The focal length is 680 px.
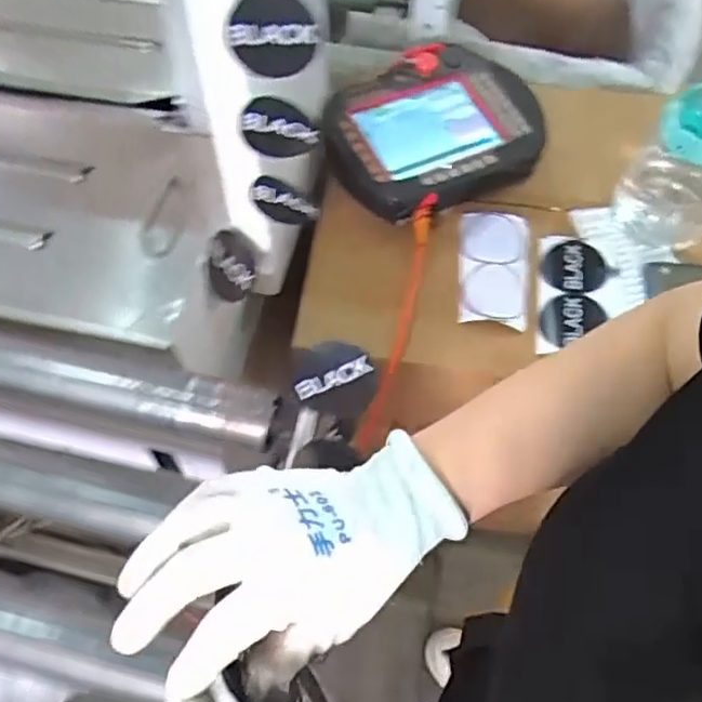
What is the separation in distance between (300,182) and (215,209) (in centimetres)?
11.9

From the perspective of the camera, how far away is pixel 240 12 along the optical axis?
21.66 inches

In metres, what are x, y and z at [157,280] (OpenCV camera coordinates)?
(-0.201, -0.073, 0.699)

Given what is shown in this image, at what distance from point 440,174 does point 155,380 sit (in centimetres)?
45.5

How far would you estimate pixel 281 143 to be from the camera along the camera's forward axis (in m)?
0.65

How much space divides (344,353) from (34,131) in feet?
1.58

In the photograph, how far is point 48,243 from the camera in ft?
2.34

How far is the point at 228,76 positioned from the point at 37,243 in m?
0.29

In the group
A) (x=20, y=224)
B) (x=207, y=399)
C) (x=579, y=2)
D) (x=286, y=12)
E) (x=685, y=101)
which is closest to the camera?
(x=286, y=12)

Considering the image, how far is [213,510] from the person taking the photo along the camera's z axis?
322 mm

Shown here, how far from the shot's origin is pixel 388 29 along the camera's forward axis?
44.05 inches

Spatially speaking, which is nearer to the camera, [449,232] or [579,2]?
[449,232]

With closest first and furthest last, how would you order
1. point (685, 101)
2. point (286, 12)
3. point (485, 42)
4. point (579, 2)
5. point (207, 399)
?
1. point (286, 12)
2. point (207, 399)
3. point (685, 101)
4. point (485, 42)
5. point (579, 2)

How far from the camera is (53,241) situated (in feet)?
2.34

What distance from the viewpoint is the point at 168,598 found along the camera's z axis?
30.9cm

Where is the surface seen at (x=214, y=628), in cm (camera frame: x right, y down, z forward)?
(-6.1, 12.4, 30.4)

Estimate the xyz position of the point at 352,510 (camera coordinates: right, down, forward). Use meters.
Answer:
(0.000, 0.075, 0.324)

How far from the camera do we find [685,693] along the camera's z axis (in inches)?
7.11

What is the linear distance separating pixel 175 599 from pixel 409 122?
2.509 feet

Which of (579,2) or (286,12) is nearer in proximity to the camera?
(286,12)

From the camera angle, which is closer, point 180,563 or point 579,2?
point 180,563

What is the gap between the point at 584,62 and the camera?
1.16m

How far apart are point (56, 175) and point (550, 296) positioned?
0.60 metres
